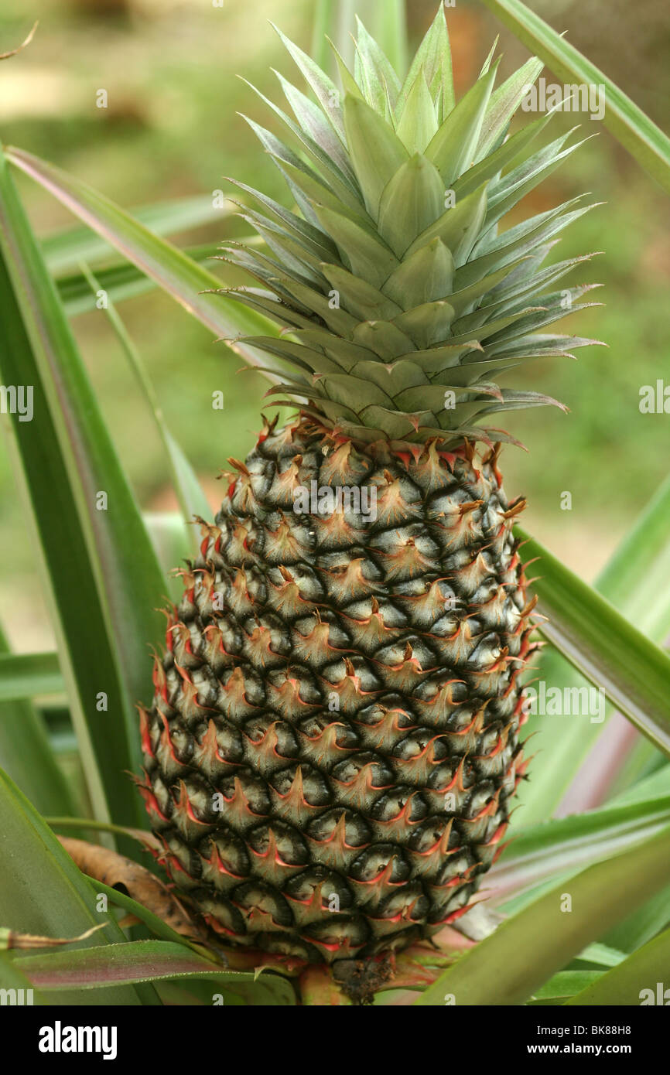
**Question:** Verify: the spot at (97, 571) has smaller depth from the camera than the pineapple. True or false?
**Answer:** False

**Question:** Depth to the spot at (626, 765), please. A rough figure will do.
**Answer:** Roughly 61 centimeters from the viewpoint.

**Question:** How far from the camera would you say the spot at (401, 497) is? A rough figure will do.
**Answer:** Its depth is about 46 centimeters.

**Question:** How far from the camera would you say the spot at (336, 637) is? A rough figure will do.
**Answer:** The spot at (336, 637) sits about 46 centimeters away.

